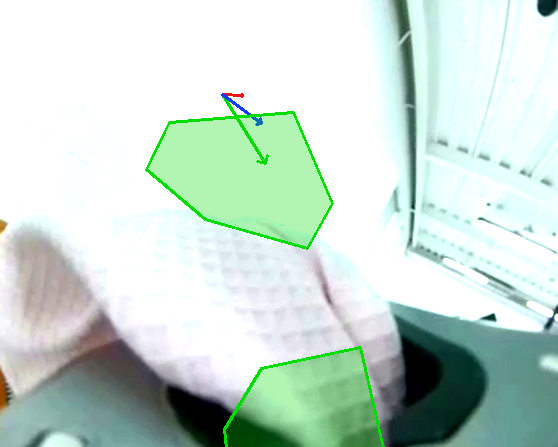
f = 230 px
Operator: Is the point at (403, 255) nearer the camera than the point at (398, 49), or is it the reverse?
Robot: the point at (398, 49)
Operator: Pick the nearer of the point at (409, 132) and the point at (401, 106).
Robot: the point at (401, 106)
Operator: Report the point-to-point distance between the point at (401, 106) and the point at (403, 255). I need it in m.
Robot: 5.29 m
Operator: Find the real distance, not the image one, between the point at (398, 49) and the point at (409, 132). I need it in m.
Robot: 0.99 m
